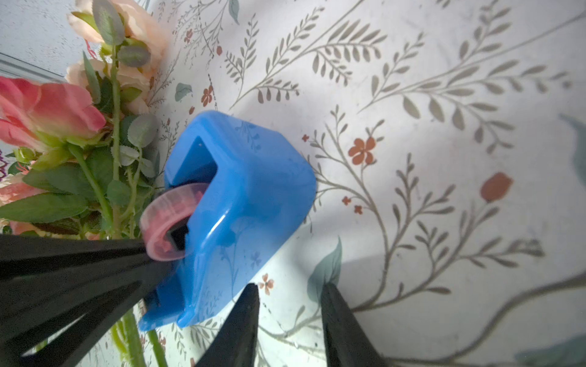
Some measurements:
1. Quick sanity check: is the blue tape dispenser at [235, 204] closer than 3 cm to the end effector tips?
No.
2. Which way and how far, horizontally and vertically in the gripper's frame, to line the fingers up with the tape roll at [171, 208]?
Left: 5.0 cm; up: 4.0 cm.
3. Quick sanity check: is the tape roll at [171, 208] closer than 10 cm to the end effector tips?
Yes.
